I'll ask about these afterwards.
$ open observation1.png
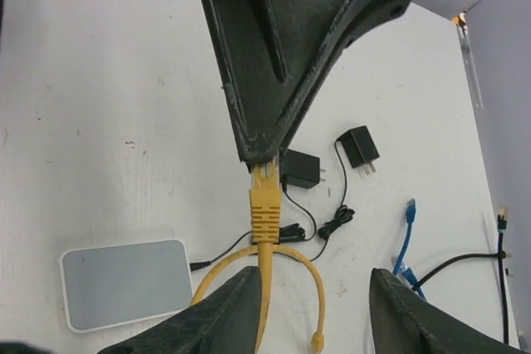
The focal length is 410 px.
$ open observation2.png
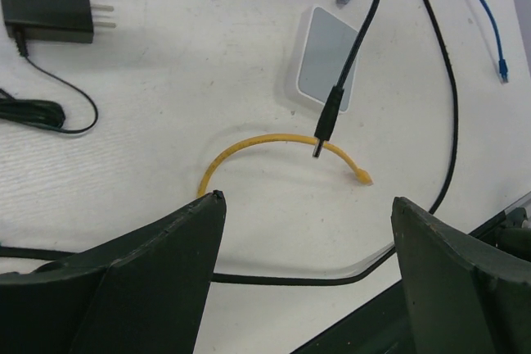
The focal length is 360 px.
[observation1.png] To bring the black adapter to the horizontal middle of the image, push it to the left.
